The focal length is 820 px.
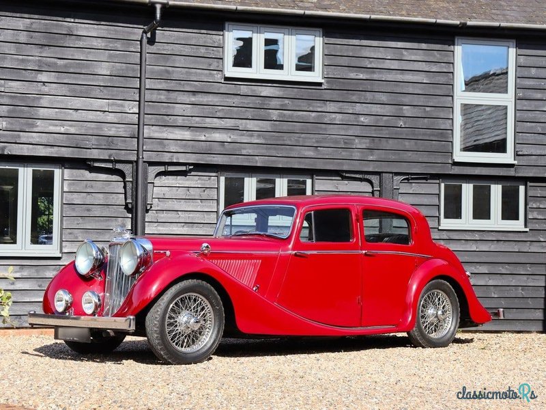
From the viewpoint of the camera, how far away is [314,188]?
13.1 m

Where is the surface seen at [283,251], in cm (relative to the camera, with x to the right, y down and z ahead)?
(11, 46, 826)

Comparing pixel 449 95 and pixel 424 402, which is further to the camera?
pixel 449 95

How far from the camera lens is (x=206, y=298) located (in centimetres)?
751

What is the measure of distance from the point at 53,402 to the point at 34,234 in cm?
704

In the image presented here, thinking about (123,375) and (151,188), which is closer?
(123,375)

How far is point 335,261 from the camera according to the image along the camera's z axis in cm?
857

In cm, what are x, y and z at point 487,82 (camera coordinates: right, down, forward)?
(364, -208, 1391)

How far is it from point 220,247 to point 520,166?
763 centimetres

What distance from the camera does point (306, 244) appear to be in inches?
331

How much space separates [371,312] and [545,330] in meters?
6.21

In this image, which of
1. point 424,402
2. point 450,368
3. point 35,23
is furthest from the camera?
point 35,23

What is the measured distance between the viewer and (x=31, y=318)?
765 centimetres

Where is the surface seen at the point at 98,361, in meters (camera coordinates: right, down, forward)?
(-1.61, 1.44, 7.57)

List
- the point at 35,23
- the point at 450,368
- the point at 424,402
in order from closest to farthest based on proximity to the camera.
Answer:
the point at 424,402, the point at 450,368, the point at 35,23

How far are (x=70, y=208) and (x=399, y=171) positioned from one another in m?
5.22

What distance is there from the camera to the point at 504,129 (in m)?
13.9

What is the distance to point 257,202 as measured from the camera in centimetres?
909

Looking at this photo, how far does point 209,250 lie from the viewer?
7836mm

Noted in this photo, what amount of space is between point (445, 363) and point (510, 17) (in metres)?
7.90

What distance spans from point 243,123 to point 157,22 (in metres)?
2.00

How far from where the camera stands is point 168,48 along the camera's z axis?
1262 cm

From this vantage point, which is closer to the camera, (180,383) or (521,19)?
(180,383)
